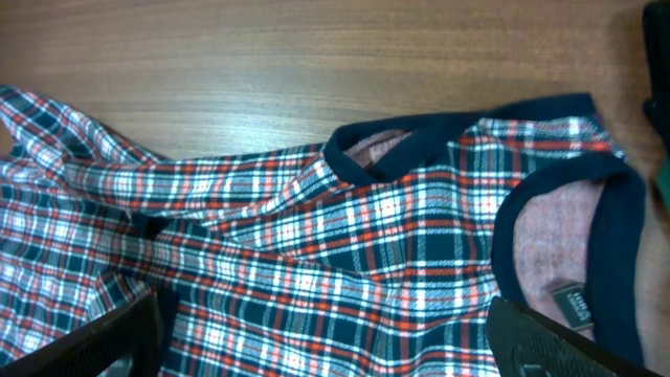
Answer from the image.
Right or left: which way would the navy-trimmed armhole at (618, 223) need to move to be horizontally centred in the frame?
Left.
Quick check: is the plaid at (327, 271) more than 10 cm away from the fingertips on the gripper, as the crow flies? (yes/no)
Yes.
